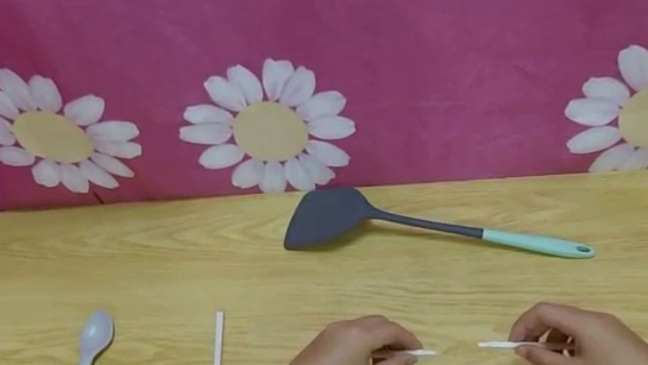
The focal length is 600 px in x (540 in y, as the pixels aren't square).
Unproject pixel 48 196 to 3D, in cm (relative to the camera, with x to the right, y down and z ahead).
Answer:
(-32.9, 1.9, 70.3)

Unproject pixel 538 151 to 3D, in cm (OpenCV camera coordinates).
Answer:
(23.2, -3.6, 66.1)

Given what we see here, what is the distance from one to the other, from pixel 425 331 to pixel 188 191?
0.33 meters

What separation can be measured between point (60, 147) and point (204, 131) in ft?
0.51

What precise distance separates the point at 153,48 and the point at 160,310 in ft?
0.93

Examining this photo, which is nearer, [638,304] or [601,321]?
[601,321]

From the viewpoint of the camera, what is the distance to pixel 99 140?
2.066ft

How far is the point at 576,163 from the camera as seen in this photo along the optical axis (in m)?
0.67

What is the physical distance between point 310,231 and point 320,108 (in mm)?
144

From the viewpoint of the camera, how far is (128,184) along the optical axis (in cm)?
69.4

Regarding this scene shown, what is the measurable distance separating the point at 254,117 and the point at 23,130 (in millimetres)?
240

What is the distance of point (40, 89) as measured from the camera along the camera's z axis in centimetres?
57.8

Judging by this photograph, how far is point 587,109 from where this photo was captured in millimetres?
630

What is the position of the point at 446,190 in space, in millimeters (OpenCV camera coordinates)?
(137, 12, 679)

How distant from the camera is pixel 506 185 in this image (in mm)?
675

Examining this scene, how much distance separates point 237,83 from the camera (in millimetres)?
616

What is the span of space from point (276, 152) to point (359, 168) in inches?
3.74

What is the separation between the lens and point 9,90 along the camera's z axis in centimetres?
58.1

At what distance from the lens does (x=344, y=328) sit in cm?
41.4
